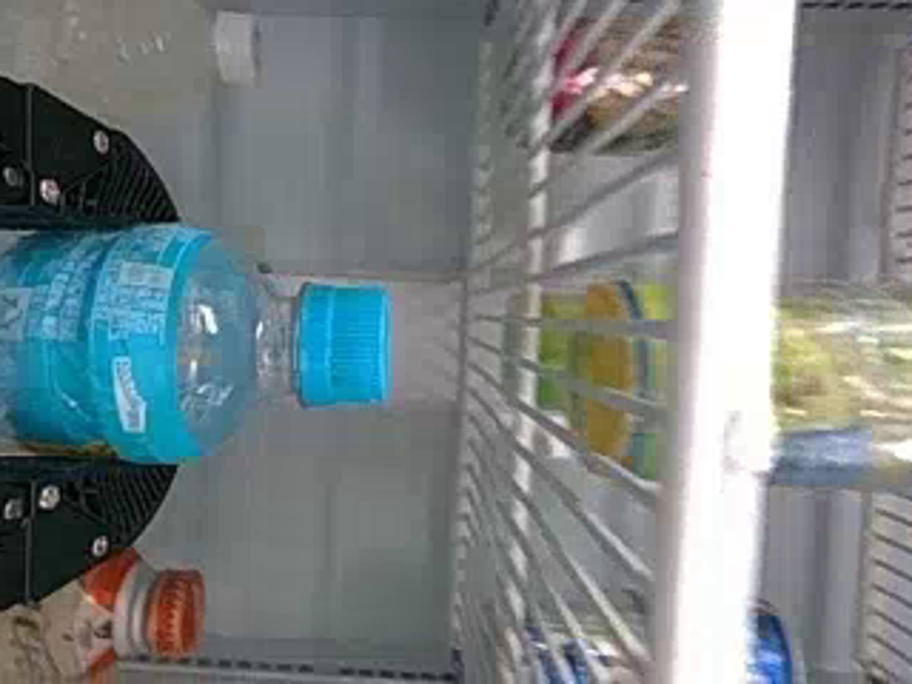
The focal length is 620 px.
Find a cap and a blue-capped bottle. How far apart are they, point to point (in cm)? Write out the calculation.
Cap: at (343, 312), depth: about 15.7 cm
Blue-capped bottle: at (92, 343), depth: about 13.7 cm
Gap in the image plane: about 5.5 cm
Depth gap = 15.7 - 13.7 = 2.0 cm
Distance = sqrt(gap in the image plane^2 + depth gap^2) = sqrt(5.5^2 + 2.0^2) = 5.9 cm
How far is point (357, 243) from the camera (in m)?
0.449
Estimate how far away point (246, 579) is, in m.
0.462
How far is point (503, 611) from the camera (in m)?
0.280
